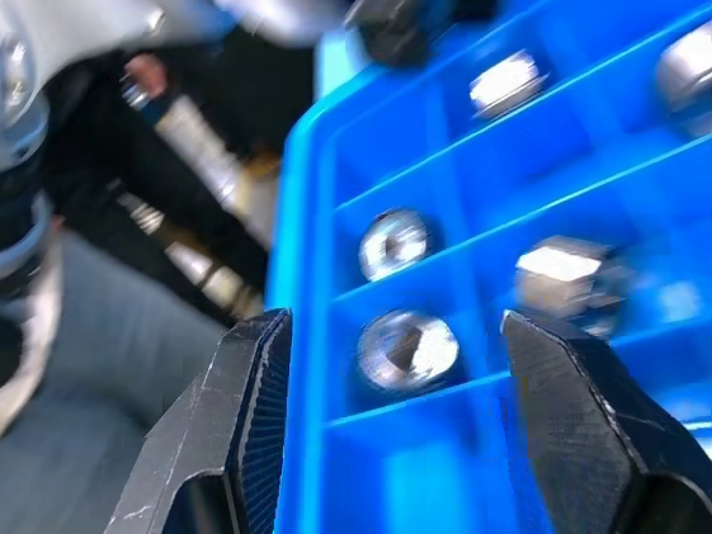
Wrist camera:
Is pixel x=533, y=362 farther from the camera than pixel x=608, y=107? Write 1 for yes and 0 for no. 0
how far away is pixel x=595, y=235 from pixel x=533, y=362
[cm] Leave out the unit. 7.7
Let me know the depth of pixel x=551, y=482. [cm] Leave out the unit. 8.1
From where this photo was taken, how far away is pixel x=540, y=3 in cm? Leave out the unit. 19.5
